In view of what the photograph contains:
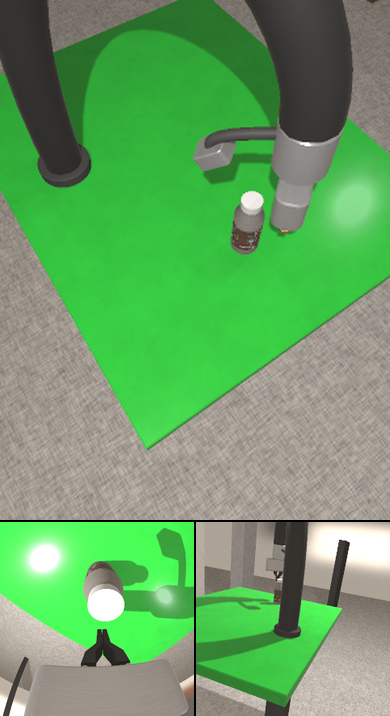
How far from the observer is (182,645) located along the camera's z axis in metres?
1.44

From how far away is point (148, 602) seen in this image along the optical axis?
0.22m

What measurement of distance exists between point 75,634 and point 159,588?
0.21 m

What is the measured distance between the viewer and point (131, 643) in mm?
292

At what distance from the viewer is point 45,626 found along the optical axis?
3.775ft

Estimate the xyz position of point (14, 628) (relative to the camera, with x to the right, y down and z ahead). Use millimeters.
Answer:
(-1057, 124, 1174)

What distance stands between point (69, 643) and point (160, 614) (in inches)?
47.91

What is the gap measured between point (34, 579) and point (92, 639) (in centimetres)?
19.3

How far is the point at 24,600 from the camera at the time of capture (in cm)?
21.0

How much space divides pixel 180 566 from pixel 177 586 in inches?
1.79

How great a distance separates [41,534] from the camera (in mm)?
136

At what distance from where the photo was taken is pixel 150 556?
0.16 meters

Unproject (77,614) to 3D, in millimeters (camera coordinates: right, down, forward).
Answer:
(-41, -9, 235)

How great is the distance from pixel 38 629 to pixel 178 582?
131.4 cm

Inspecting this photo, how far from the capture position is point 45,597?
0.683ft

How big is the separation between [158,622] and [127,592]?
4.69 inches

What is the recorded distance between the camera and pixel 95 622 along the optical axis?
24.7cm

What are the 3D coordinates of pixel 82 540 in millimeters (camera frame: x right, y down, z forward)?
(-22, -126, 150)
